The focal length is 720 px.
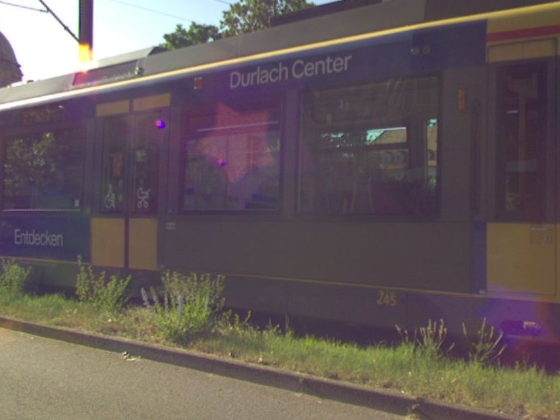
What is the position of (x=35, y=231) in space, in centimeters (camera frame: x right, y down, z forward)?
(-352, 30, 1034)

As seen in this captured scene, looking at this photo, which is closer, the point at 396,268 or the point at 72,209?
the point at 396,268

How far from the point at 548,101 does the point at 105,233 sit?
5.83 m

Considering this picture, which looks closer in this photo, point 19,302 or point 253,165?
point 253,165

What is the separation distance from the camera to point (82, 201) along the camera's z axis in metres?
9.64

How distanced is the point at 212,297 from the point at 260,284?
2.65 feet

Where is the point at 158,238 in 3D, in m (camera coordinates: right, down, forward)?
(-1.44, 0.33, 8.52)

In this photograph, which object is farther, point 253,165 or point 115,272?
point 115,272

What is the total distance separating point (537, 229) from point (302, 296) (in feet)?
7.69

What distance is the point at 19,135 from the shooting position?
10856 mm

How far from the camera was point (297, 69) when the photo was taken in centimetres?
722

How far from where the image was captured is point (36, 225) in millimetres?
10332

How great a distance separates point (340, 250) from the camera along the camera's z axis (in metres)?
6.77

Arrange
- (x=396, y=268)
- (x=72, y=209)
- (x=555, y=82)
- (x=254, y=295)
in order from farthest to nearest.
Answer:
(x=72, y=209) → (x=254, y=295) → (x=396, y=268) → (x=555, y=82)

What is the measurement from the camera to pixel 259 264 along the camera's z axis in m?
7.47

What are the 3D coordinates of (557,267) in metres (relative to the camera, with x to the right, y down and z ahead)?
(2.22, 0.45, 5.73)

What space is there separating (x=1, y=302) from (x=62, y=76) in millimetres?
3282

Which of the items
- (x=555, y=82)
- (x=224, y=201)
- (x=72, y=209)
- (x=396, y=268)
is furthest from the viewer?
(x=72, y=209)

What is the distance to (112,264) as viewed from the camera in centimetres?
913

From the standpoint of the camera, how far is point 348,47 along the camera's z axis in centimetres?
683

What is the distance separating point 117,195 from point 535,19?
5525 millimetres

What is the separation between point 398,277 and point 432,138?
1.24 metres

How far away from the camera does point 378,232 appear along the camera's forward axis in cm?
651
